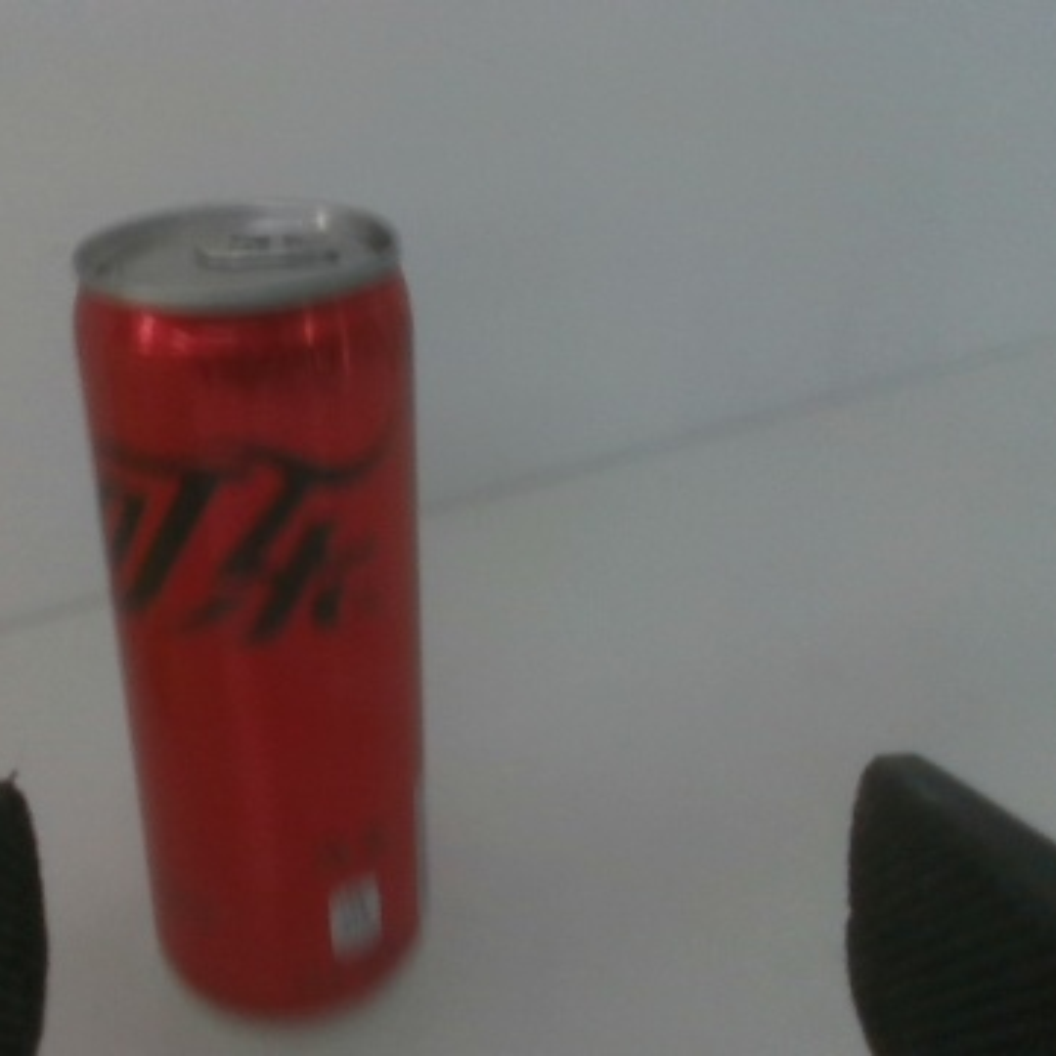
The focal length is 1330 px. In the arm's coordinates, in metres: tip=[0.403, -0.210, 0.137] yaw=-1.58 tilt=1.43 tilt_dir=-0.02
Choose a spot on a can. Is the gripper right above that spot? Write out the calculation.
Can: pixel (256, 588)
Spot straight below the gripper: below the image
Offset right in the image ~ -0.025 m
Offset up in the image ~ 0.092 m
Image right, in the arm's axes = (cos(yaw), sin(yaw)) = (cos(-1.58), sin(-1.58)) = (-0.009, -1.000)
Image up, in the arm's axes = (-sin(yaw), cos(yaw)) = (1.000, -0.009)
Move = offset right * image right + offset up * image up = -0.025 * (-0.009, -1.000) + 0.092 * (1.000, -0.009) = (0.092, 0.024) m
Goal = tip + move = (0.403, -0.210) + (0.092, 0.024) = (0.495, -0.186) m
Distance to move = sqrt(0.092**2 + 0.024**2) = 0.095 m
Lined up (within 0.02 m)? 0.095 >= 0.02, so no
